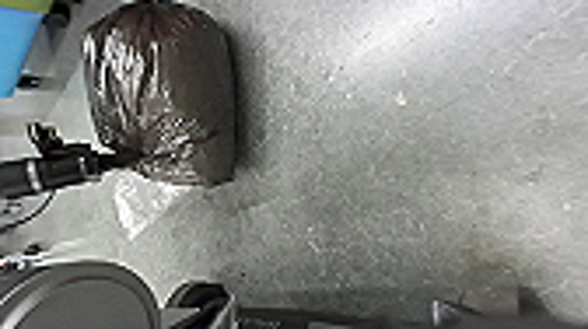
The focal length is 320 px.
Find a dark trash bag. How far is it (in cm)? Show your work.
Position in the image: (159, 75)
Edge pixels: (89, 94), (232, 94)
Apparent span = 232 − 89 = 143 px
Real span ≈ 23.2 cm
Distance = focal length × real span / apparent span = 320 × 23.2 / 143 = 51.9 cm
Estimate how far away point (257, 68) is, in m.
0.59
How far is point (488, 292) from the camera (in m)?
0.34
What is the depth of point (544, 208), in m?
0.36
